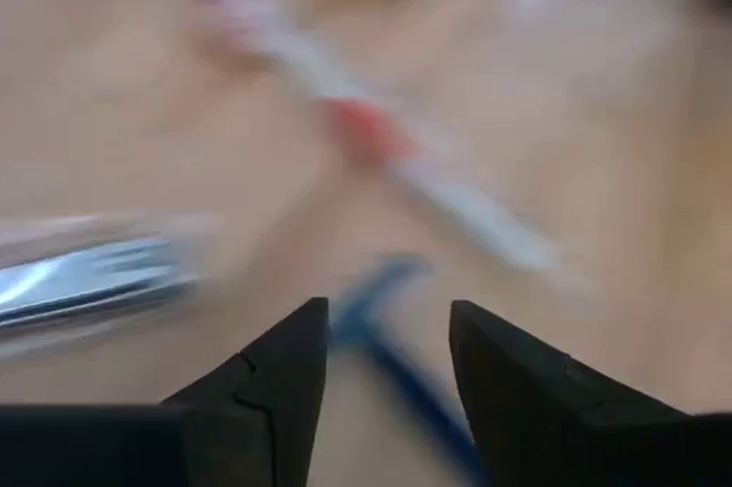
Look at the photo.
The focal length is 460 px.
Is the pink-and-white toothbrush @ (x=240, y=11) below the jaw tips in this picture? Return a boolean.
false
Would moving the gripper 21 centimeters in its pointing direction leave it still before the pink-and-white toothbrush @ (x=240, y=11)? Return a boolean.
false
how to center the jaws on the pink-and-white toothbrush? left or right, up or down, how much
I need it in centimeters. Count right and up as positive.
-5.9, 7.7
